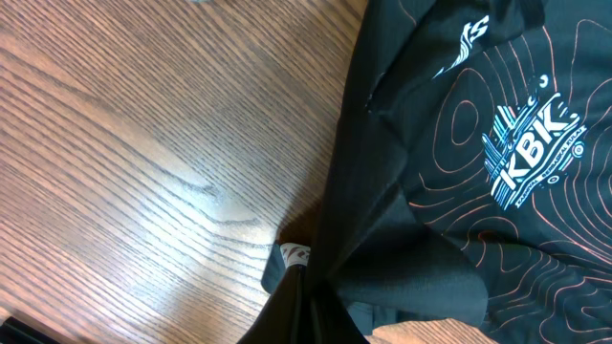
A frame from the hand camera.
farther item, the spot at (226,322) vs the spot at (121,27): The spot at (226,322)
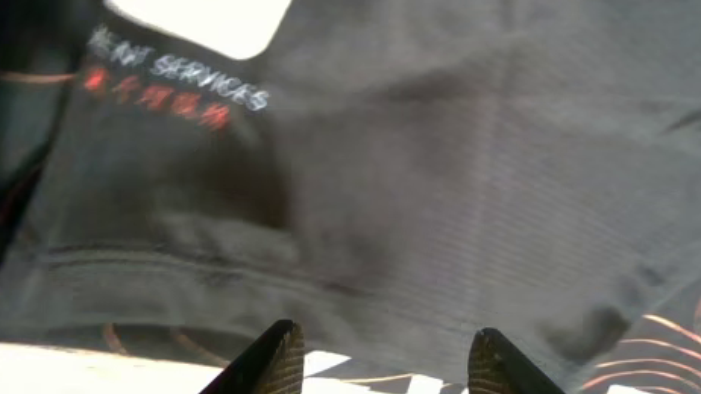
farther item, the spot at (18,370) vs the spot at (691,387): The spot at (691,387)
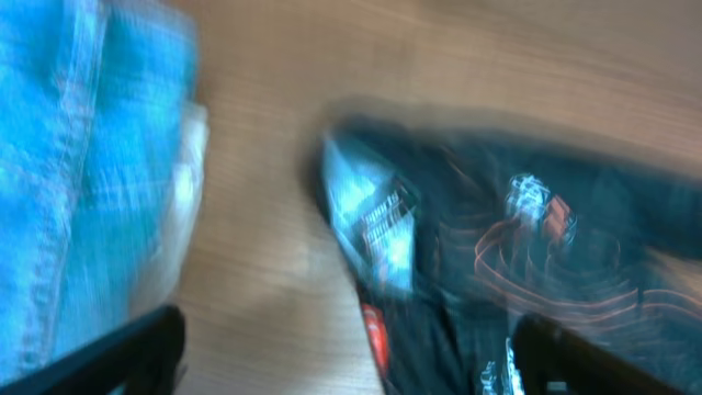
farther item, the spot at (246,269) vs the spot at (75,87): The spot at (246,269)
